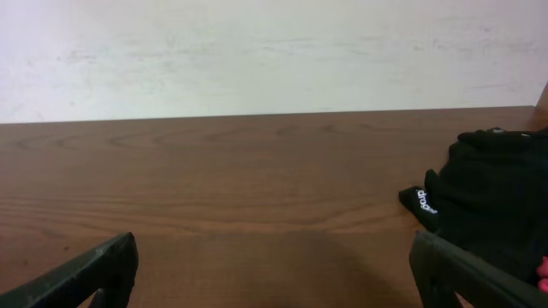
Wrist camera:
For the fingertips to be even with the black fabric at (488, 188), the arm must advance 19cm.
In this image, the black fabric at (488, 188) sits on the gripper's right.
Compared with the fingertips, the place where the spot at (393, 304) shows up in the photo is lower.
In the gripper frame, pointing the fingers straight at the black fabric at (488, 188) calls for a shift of 24cm right and 9cm down.
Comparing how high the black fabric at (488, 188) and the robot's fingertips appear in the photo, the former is higher.
